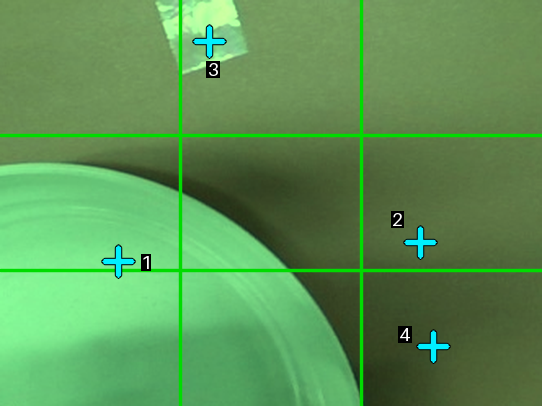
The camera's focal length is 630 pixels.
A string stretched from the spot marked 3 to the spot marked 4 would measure 5 in.
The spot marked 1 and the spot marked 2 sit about 4 in from each other.
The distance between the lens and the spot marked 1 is 8 in.
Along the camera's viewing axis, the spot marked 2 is 9 in out.
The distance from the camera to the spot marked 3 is 8 in.
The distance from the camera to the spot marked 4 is 9 in.
